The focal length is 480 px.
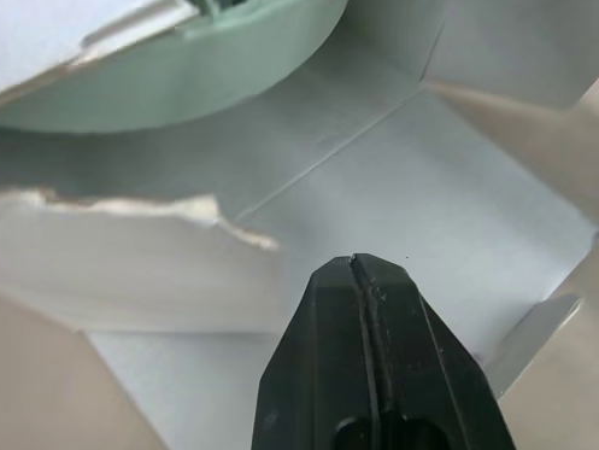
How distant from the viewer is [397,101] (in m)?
0.19

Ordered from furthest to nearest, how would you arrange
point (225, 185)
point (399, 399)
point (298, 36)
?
point (225, 185), point (298, 36), point (399, 399)

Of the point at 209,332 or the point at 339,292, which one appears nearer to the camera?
the point at 339,292

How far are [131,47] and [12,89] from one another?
0.066 feet

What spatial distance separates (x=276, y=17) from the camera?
4.15 inches

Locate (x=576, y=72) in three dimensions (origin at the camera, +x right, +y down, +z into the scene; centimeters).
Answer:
(10.6, -5.8, 17.5)

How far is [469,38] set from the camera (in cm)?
16.6

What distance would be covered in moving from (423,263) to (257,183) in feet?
0.21

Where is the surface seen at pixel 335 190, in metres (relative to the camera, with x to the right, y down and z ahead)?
(0.013, -0.012, 0.169)

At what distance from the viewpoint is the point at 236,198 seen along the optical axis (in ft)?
0.53

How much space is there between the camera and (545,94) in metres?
0.19

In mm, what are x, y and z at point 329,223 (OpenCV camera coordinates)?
(10, 0, 162)

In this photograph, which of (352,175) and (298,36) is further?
(352,175)

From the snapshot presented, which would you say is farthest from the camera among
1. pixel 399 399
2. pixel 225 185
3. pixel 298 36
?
pixel 225 185

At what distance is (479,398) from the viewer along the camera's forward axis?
58mm

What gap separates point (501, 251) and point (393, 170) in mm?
48

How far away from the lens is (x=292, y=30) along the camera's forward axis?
11.2cm

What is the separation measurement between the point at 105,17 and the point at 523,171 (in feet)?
0.51

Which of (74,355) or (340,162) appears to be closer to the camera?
(74,355)

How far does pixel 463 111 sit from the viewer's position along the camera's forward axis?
191 mm

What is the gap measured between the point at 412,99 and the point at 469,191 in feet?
0.15

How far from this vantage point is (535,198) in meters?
0.17

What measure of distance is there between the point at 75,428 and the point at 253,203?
83mm
